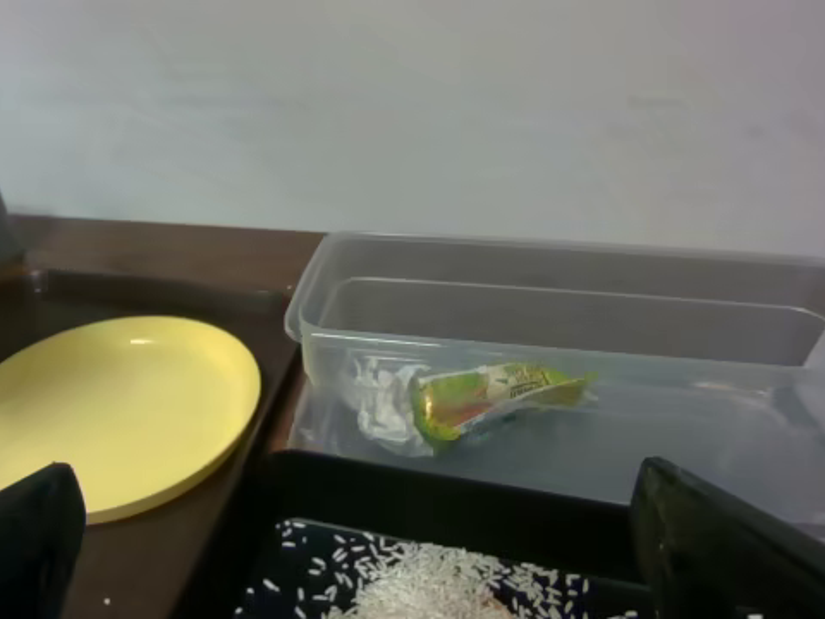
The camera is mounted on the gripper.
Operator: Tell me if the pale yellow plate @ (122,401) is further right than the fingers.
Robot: No.
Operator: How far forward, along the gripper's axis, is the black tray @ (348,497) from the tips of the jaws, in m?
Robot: About 0.14 m.
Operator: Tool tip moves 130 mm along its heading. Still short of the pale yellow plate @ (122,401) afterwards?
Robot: Yes.
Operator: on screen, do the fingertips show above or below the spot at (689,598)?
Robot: Above.
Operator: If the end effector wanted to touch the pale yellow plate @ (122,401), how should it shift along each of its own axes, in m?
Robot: 0.15 m to the left; 0.14 m down; 0.24 m forward.
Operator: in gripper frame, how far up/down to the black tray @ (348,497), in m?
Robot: 0.13 m down.
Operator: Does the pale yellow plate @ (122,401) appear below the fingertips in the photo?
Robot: No.
